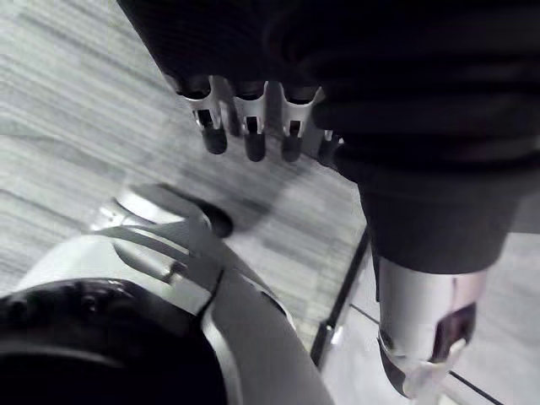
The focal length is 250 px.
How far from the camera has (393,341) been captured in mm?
111

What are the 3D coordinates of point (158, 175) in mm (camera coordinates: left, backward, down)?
(263, -559, -76)

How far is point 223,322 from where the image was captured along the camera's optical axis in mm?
129

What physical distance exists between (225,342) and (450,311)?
0.10 m

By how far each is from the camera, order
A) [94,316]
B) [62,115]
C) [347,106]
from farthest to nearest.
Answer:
[62,115], [94,316], [347,106]

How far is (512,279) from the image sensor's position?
343 mm

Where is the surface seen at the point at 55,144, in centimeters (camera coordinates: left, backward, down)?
(45.3, -51.3, -13.3)

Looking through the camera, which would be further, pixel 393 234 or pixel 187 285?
pixel 187 285

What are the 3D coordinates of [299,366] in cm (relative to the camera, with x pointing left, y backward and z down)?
(-1.2, -13.5, 8.3)

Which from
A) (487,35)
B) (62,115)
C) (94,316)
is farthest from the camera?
(62,115)

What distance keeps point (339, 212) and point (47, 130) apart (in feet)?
2.21

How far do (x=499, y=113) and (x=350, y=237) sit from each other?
0.66 meters

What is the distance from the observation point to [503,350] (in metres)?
0.32

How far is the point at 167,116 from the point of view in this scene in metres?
0.56

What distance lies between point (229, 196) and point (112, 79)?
1.138ft

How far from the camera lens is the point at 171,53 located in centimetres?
10.6

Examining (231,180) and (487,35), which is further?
(231,180)

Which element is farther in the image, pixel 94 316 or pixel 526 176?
pixel 94 316

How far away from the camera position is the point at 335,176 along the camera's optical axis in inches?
26.30

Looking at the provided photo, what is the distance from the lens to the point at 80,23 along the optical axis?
1.719ft

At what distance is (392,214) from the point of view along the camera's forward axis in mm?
70

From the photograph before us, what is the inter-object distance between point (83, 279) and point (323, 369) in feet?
2.12

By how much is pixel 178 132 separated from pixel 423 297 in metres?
0.59
